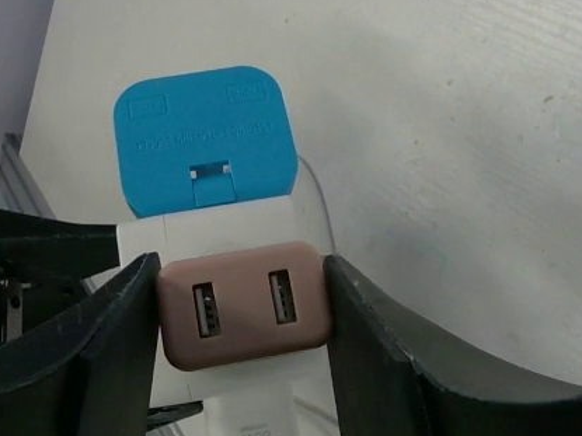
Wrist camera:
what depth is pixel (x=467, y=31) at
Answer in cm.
24.7 cm
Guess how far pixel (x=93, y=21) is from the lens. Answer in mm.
519 mm
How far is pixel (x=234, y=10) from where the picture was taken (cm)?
36.3 cm
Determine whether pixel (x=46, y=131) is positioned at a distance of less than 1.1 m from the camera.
yes
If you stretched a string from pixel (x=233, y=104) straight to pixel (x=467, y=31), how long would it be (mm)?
115 mm
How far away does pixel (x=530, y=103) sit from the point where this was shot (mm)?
228 mm
